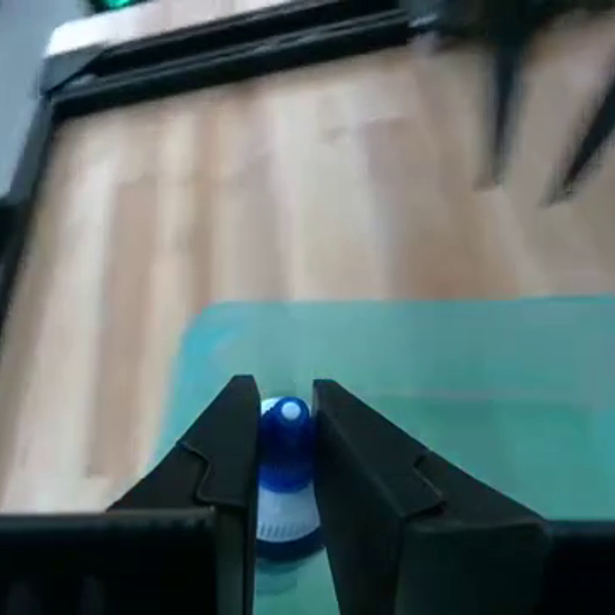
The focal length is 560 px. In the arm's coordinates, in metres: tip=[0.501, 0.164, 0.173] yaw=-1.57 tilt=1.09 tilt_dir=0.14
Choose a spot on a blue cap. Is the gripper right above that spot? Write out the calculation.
Blue cap: at (286, 424)
Going straight down, the gripper lands at: (377, 607)
Gap right in the picture: about -0.001 m
Gap up in the picture: about -0.009 m, after correcting for the viewing angle (in raw pixels, the point is above the landing spot)
Picture right, in the arm's axes = (cos(yaw), sin(yaw)) = (cos(-1.57), sin(-1.57)) = (0.001, -1.000)
Picture up, in the arm's axes = (-sin(yaw), cos(yaw)) = (1.000, 0.001)
Move = gap right * picture right + gap up * picture up = -0.001 * (0.001, -1.000) + (-0.009) * (1.000, 0.001) = (-0.009, 0.001) m
New position = tip + move = (0.501, 0.164) + (-0.009, 0.001) = (0.492, 0.165) m
Length of the move = sqrt((-0.009)^2 + 0.001^2) = 0.009 m
Lined up (within 0.02 m)? 0.009 < 0.02, so yes
